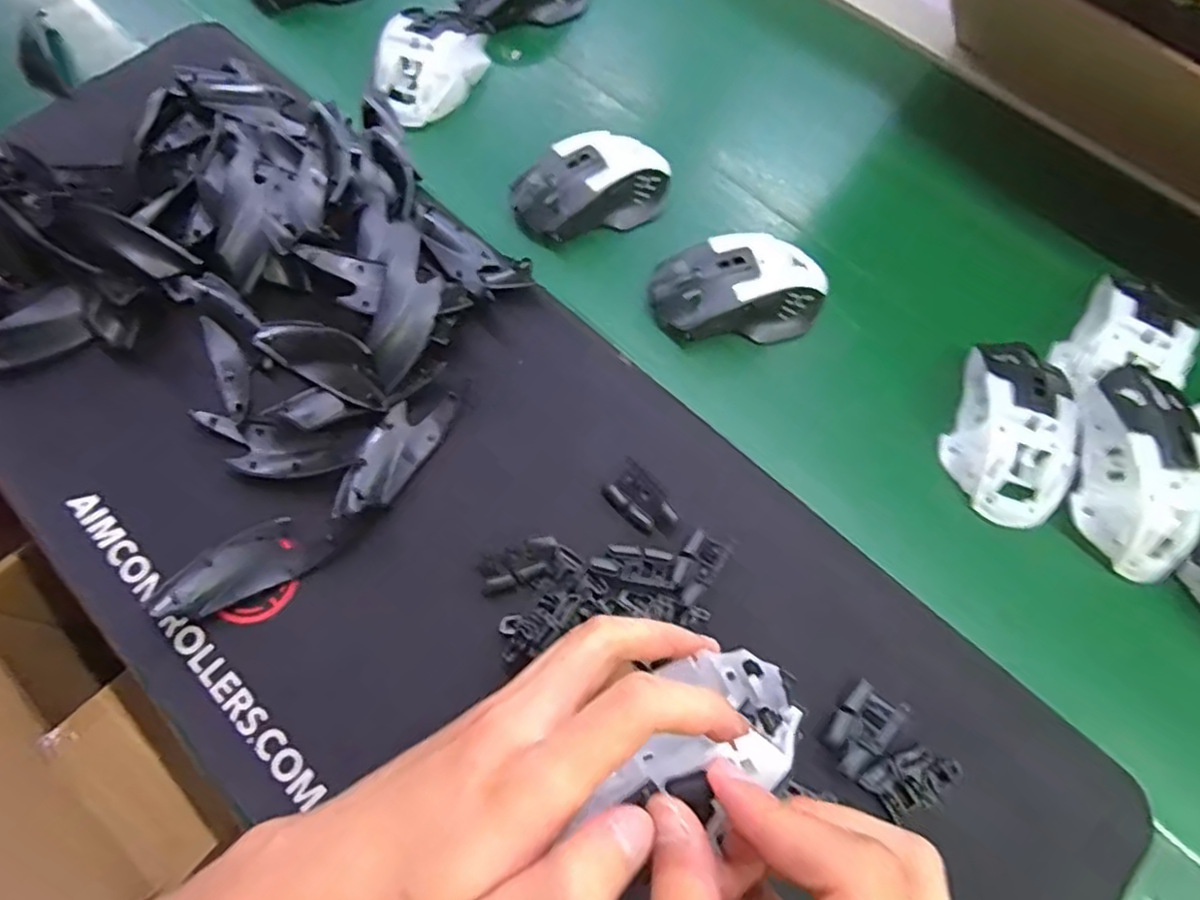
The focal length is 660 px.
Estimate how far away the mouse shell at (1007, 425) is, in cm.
38.1
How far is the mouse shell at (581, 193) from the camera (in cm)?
45.2
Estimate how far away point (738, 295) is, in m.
0.399
